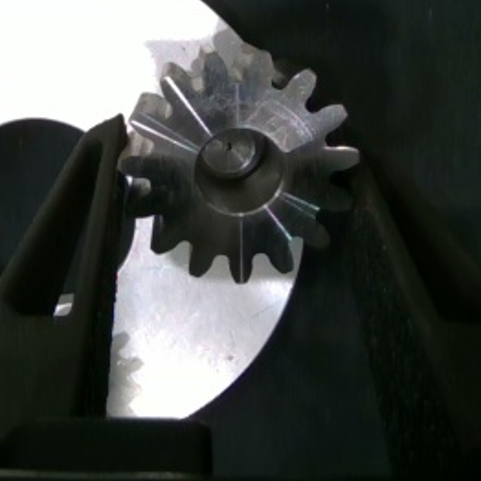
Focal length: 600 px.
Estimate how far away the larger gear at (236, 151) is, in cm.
10.9
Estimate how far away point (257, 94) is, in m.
0.10
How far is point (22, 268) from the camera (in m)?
0.08
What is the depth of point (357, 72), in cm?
15.3
